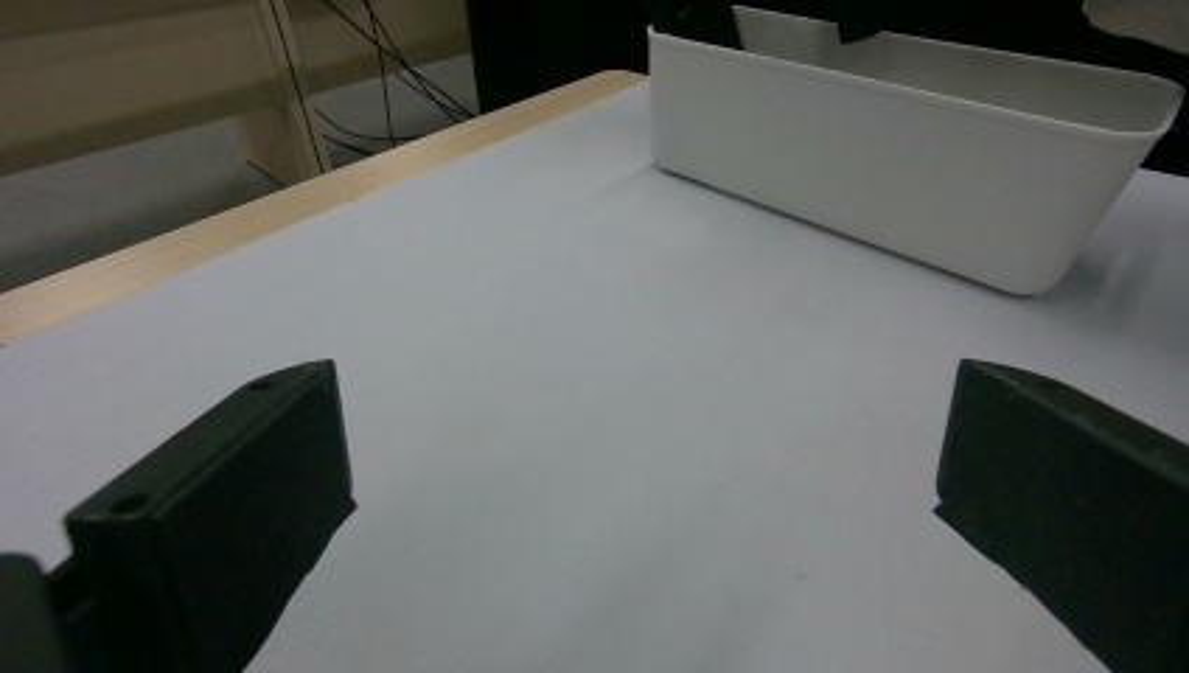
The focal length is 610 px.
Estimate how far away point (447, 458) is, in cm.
24.7
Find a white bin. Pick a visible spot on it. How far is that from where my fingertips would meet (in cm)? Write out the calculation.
Where the fingertips would meet: at (645, 376), depth ≈ 11.4 cm
White bin: at (952, 150), depth ≈ 30.8 cm
Ahead = object depth − fingertip depth = 30.8 − 11.4 = 19.4 cm
Right of the fingertips ≈ 17.3 cm
Down from the fingertips ≈ -10.3 cm
Total distance = √(ahead² + right² + down²) = √(19.4² + 17.3² + (-10.3)²) = 28.0 cm
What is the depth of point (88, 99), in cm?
125.5
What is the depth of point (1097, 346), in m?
0.30
